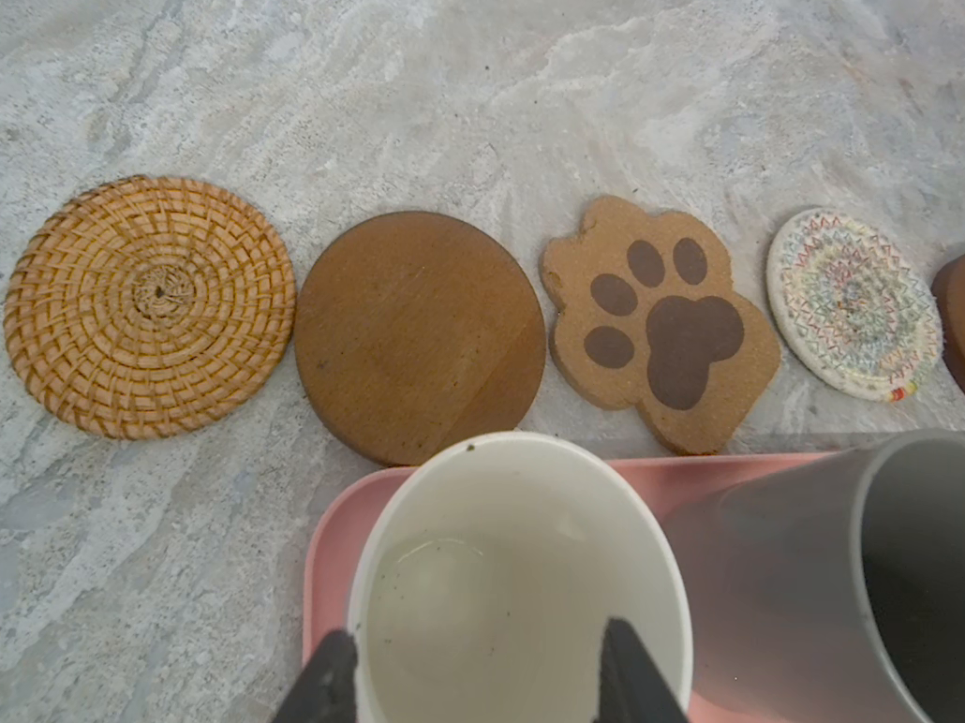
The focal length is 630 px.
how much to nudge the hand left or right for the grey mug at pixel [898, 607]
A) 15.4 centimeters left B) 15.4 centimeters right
B)
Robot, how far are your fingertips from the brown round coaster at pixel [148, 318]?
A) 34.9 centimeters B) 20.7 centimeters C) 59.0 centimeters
B)
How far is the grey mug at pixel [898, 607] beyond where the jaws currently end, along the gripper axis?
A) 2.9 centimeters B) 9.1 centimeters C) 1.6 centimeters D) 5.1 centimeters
B)
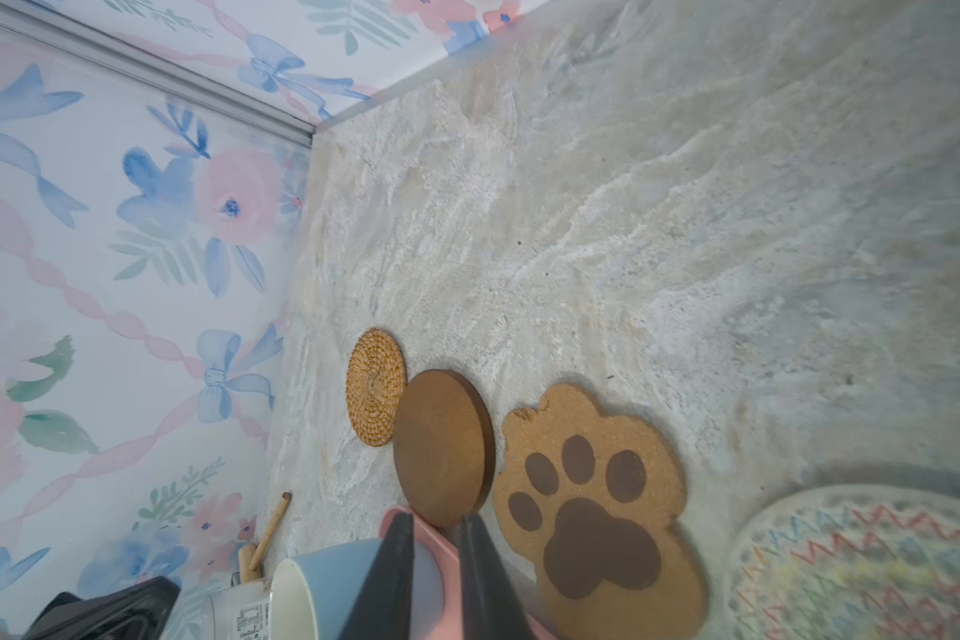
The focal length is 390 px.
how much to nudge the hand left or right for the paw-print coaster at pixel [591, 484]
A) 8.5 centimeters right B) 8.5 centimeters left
A)
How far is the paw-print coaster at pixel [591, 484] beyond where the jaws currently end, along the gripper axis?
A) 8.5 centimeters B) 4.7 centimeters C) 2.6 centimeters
A)
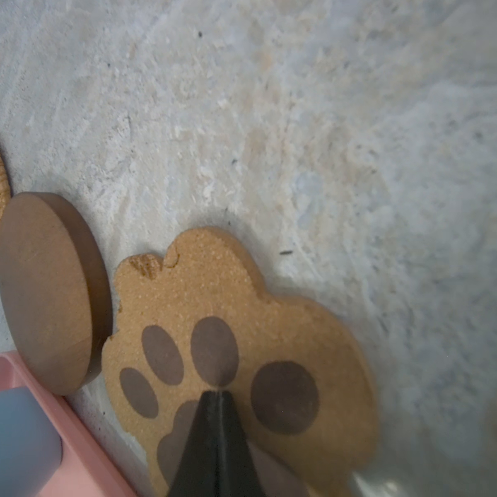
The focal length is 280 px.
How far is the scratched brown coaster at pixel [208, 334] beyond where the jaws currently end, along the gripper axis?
1.1 centimeters.
